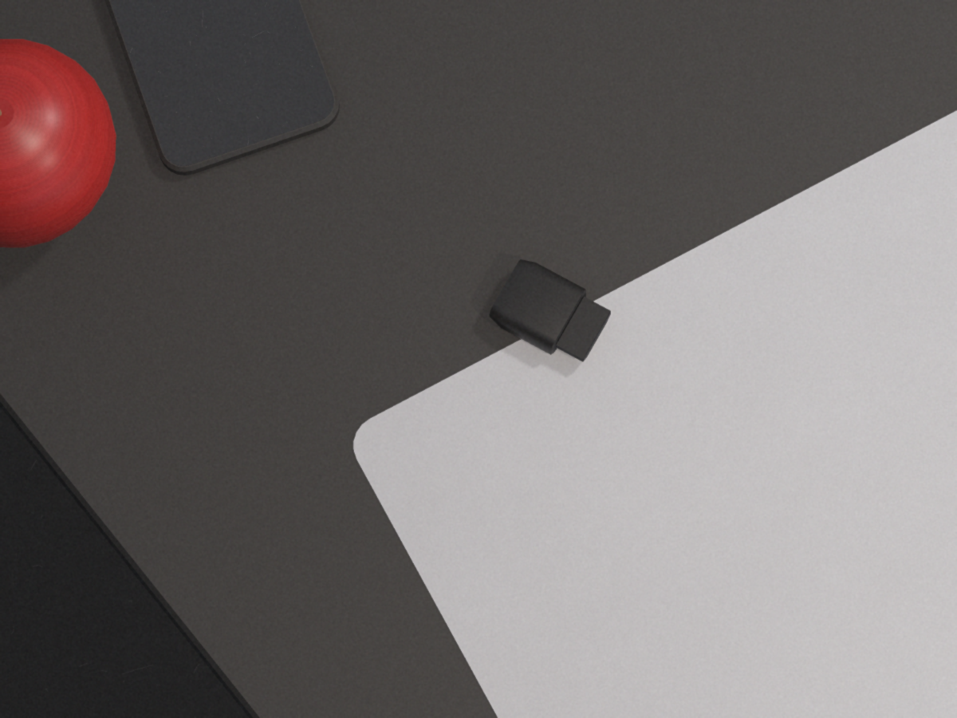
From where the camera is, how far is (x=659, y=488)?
5.361 ft

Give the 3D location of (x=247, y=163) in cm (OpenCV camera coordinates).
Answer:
(-9.5, -8.0, 167.2)

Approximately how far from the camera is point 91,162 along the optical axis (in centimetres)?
161.3

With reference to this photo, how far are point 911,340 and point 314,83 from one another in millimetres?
265

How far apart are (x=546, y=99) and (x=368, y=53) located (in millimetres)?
76

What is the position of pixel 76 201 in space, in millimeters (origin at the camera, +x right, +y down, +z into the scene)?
(-160, -62, 1616)

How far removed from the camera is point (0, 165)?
5.236 ft

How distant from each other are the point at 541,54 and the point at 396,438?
0.173 meters

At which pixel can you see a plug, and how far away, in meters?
(549, 311), 1.639 meters

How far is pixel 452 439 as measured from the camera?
164.0 centimetres

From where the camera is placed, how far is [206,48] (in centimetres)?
167.6

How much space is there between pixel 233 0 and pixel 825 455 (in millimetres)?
308

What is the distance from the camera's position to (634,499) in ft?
5.358

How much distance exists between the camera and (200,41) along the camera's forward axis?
1.677 meters

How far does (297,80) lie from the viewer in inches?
65.82
